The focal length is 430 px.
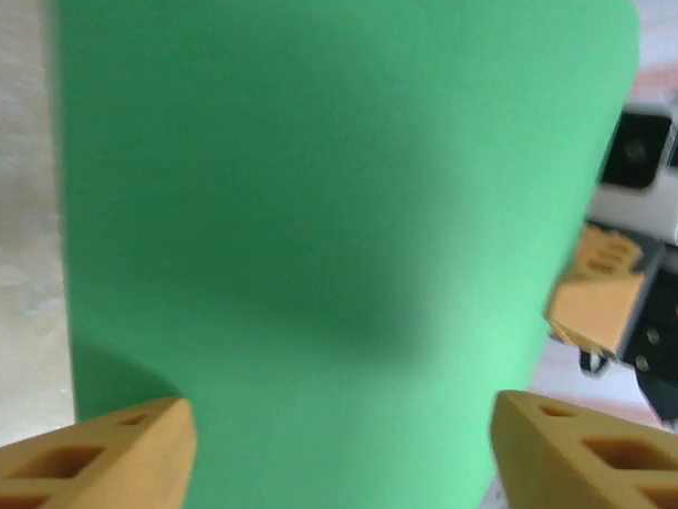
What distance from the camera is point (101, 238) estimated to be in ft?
0.26

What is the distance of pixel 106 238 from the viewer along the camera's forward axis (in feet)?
0.26

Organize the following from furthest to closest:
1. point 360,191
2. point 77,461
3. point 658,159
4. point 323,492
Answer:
point 658,159
point 323,492
point 360,191
point 77,461

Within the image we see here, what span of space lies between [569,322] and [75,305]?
174 mm

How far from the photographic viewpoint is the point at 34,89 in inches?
8.07

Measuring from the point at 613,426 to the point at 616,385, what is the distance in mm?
830

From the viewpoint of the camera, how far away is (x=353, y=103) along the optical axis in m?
0.10

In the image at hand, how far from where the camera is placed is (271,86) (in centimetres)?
8.6

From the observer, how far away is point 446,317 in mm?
134

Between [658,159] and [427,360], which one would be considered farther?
[658,159]

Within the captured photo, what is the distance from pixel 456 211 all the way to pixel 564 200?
0.07m

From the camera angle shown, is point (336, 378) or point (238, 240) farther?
point (336, 378)

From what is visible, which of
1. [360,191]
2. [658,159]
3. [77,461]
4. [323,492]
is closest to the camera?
[77,461]

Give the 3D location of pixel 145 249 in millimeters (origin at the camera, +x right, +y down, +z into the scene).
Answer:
(-37, -1, 82)

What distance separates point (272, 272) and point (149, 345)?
30 millimetres

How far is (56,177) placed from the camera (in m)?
0.21

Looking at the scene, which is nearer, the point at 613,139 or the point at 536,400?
the point at 536,400

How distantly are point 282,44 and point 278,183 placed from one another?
27 millimetres

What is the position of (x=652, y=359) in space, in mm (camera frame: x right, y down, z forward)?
(156, 52, 214)

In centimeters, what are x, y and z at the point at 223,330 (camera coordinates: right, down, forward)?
(-2.5, 1.7, 9.5)

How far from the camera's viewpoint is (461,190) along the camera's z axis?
0.12 m

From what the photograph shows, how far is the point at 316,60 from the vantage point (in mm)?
89

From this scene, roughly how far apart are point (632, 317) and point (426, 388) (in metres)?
0.11
